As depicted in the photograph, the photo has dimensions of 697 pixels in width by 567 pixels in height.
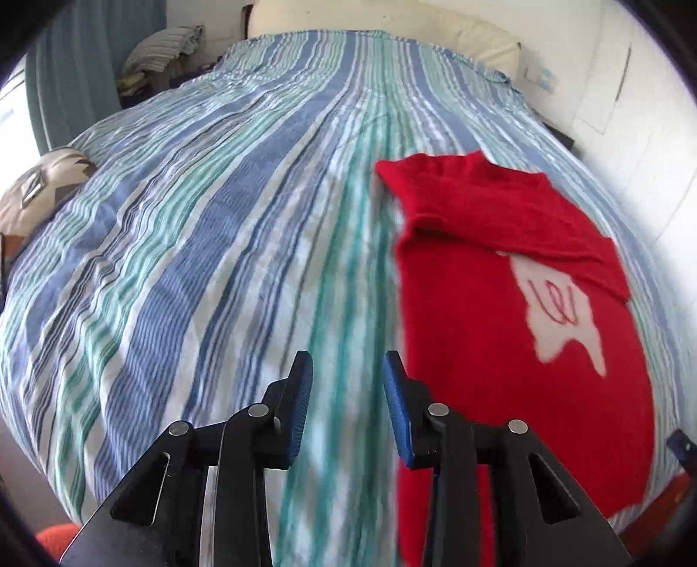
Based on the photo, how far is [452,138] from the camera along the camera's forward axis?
42.5 cm

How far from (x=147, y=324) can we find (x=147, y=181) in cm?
24.8

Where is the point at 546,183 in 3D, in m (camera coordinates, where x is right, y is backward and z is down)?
(0.337, -0.331, -0.177)

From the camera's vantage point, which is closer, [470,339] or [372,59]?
[470,339]

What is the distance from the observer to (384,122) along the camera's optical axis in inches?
17.31

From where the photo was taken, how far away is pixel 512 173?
344 millimetres

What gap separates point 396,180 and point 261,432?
27.3cm

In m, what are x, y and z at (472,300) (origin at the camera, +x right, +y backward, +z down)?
(0.106, -0.206, 0.009)

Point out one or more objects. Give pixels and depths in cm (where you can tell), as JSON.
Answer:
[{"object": "red sweater", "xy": [500, 284], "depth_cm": 21.9}, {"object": "patterned cushion", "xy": [39, 192]}, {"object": "striped bedspread", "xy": [217, 217], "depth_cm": 24.4}]

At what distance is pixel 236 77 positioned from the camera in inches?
31.47

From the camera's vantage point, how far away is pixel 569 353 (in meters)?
0.175

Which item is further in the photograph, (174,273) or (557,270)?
(557,270)

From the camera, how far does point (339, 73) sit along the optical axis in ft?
2.644

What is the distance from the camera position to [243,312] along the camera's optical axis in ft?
0.613

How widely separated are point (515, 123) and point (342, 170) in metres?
0.832

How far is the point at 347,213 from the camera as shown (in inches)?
10.27

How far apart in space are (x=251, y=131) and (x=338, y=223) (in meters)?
0.285

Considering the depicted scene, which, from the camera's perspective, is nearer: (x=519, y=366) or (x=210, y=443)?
(x=210, y=443)
